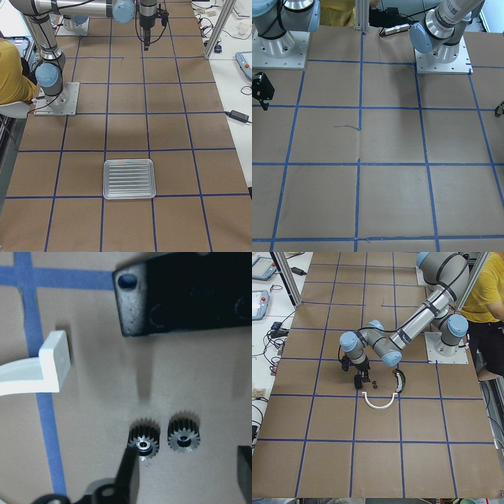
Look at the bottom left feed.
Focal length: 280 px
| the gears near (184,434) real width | 2.1 centimeters |
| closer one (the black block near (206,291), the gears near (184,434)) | the black block |
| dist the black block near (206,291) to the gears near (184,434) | 9.4 centimeters |
